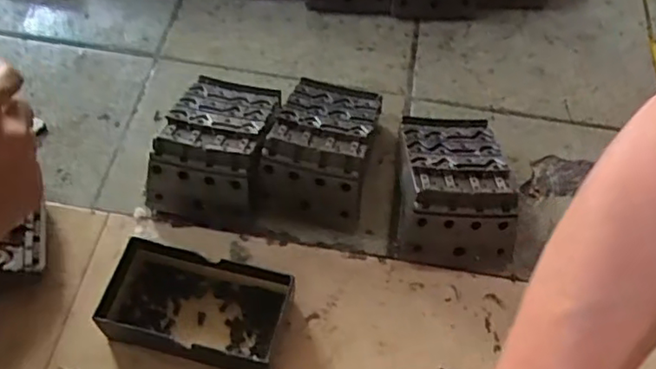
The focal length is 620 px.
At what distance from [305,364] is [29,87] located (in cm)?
36.9

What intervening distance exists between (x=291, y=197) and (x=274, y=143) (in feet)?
0.16

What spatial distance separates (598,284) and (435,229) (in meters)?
0.20

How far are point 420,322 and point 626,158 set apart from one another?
237 millimetres

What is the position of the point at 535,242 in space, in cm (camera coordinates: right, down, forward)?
(17.8, 4.9, 53.3)

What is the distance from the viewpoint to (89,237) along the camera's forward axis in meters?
0.52

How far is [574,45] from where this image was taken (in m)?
0.66

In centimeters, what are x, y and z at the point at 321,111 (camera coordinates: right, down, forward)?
(-0.6, -6.3, 53.9)

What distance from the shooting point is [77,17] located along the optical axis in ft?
2.12

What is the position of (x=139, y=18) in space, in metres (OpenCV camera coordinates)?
(-0.195, -0.171, 0.643)

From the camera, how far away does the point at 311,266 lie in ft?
1.67

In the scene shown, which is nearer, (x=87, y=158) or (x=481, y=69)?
(x=87, y=158)

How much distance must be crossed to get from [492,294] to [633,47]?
0.35 m

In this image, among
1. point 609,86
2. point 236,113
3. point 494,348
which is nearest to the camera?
point 494,348

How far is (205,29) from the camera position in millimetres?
653

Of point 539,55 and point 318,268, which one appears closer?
point 318,268

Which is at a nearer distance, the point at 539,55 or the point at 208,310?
the point at 208,310

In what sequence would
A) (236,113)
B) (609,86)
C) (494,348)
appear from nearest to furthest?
(494,348), (236,113), (609,86)

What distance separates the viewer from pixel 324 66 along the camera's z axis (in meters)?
0.62

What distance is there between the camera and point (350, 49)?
0.64 metres

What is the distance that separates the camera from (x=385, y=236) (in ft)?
1.72

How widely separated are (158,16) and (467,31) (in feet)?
1.07

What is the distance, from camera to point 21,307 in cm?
46.4
